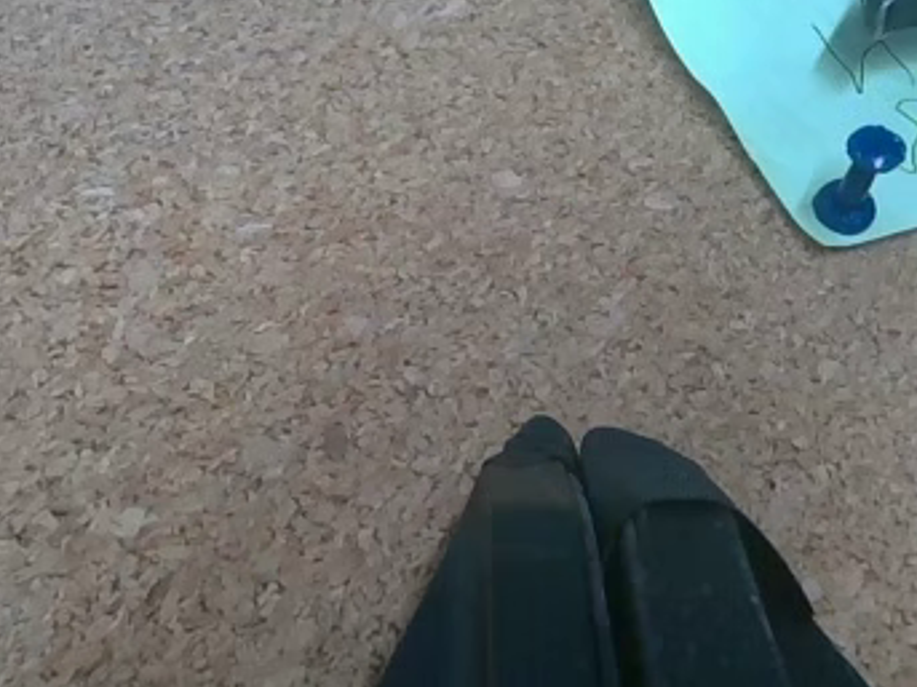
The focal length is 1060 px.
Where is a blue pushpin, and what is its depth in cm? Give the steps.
Position in the image: (846, 207)
Endpoints: (832, 231), (884, 128)
Size in the image = √((884 - 832)² + (231 - 128)²) = 115 px
Physical size ≈ 1.4 cm
Depth = focal length × physical size / size in the image = 1060 × 1.4 / 115 = 12.9 cm
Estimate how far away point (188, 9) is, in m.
0.146
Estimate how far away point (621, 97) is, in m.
0.144
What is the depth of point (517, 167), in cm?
13.3
